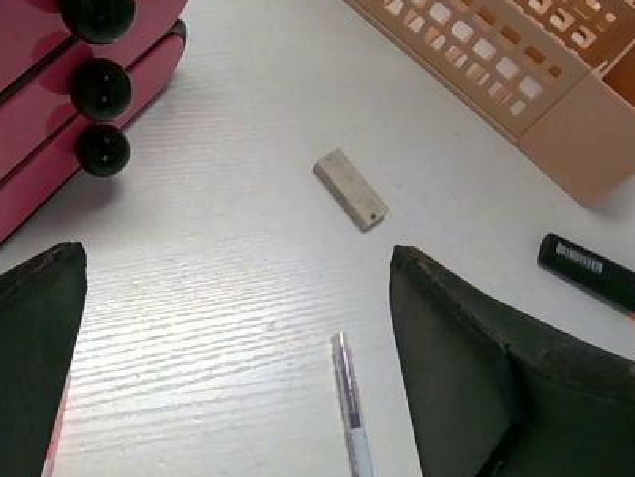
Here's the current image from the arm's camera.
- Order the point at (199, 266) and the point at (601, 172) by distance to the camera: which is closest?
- the point at (199, 266)
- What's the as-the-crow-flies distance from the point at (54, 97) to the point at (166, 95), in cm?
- 13.2 cm
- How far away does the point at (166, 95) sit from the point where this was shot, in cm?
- 40.4 cm
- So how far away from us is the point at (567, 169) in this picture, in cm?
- 45.6 cm
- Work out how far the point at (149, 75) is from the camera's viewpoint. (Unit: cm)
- 35.7 cm
